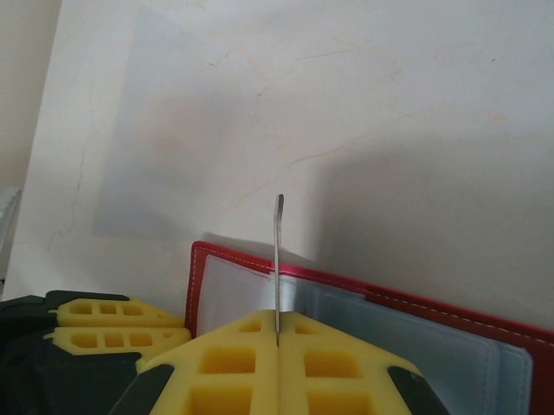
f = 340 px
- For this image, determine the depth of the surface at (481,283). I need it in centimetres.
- 9.9 centimetres
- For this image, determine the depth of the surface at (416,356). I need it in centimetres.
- 10.7 centimetres
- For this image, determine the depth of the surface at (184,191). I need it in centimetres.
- 20.6 centimetres
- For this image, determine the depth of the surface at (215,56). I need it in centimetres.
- 20.3 centimetres
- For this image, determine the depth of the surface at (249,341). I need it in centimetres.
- 7.4 centimetres
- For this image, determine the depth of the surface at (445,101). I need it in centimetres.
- 11.3 centimetres
